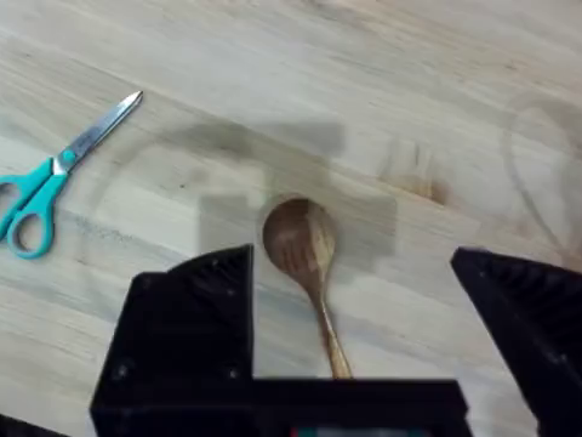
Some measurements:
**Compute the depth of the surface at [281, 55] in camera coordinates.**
42 centimetres

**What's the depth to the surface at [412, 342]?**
47 centimetres

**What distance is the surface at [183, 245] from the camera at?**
43 centimetres

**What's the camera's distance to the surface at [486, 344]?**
47 centimetres

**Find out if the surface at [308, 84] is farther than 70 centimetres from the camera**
no

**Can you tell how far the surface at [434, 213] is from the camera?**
45 centimetres

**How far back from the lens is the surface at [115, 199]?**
42 centimetres

